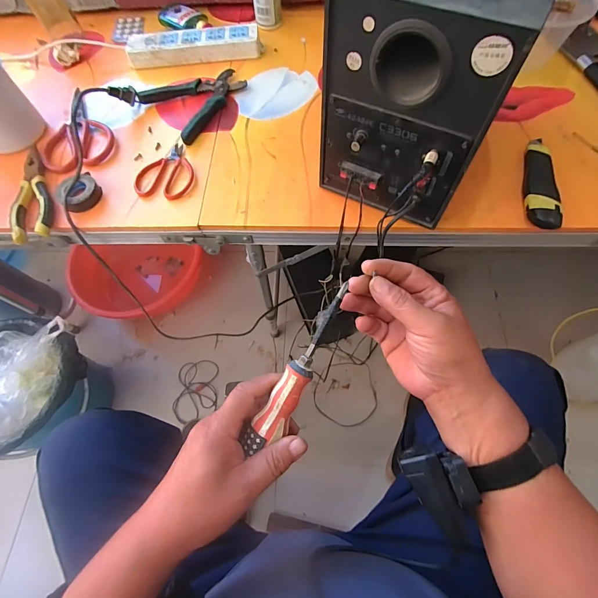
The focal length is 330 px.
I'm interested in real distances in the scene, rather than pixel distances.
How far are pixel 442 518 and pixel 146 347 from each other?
891 mm

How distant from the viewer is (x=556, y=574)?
22.8cm

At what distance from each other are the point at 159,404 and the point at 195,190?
0.63 m

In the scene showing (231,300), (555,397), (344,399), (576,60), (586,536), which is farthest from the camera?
(231,300)

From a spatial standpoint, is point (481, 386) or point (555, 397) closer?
point (481, 386)

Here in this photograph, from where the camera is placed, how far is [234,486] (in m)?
0.25

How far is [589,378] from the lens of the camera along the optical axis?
0.75m

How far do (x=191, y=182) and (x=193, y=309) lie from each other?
1.918 feet

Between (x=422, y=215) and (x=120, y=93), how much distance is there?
495mm

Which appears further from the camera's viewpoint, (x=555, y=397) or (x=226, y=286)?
(x=226, y=286)

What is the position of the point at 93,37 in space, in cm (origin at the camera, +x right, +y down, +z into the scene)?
(-39.0, -49.7, 63.0)

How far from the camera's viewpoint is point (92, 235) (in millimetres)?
476

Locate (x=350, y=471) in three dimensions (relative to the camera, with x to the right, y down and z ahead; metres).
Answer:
(0.126, 0.418, 0.802)

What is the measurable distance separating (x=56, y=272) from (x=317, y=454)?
98.2 centimetres

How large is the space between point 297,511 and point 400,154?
2.514ft

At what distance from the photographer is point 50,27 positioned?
59.6cm

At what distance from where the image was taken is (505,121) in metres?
0.52

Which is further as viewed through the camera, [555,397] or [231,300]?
[231,300]

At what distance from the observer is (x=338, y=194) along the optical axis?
45.9 cm

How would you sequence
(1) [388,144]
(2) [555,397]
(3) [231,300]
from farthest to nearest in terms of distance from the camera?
(3) [231,300] → (2) [555,397] → (1) [388,144]

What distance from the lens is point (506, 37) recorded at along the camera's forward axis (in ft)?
0.78

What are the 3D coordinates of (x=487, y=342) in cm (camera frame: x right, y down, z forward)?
(55.1, 12.8, 96.7)

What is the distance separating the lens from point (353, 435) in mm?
837
